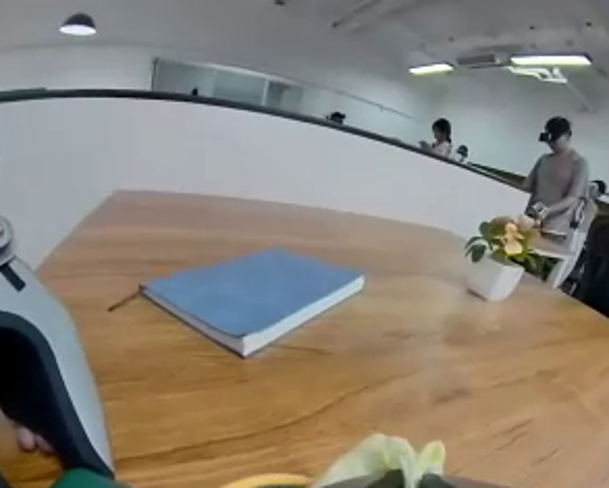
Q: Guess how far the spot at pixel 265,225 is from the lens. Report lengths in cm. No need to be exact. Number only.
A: 65
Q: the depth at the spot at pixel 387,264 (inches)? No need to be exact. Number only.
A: 21
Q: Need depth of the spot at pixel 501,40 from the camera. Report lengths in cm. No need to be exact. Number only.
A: 388
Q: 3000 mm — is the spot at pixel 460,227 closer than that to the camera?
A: Yes.
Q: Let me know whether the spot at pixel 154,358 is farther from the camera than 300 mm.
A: No.
